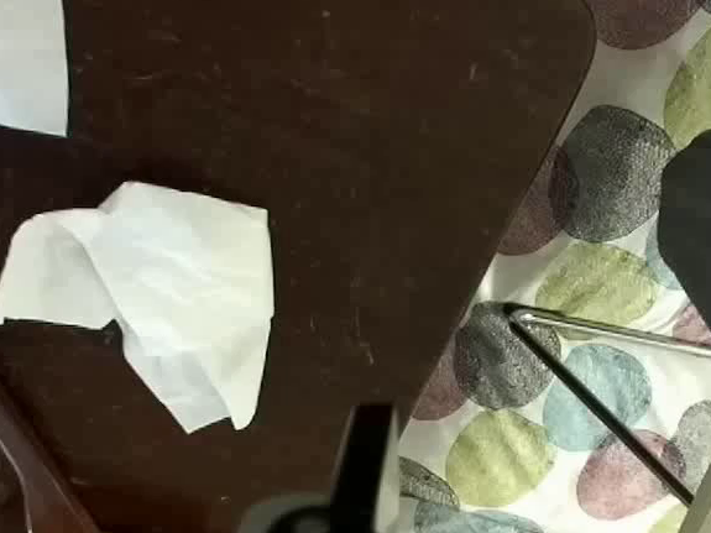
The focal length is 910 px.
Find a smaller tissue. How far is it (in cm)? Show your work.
Position in the image: (198, 291)
Opposite edges: (2, 269), (270, 331)
Size in the image = √((270 - 2)² + (331 - 269)²) = 275 px
Physical size ≈ 14.1 cm
Distance from the camera = focal length × physical size / size in the image = 910 × 14.1 / 275 = 46.7 cm
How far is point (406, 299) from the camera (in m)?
0.537
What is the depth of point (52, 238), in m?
0.462
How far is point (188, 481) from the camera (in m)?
0.593
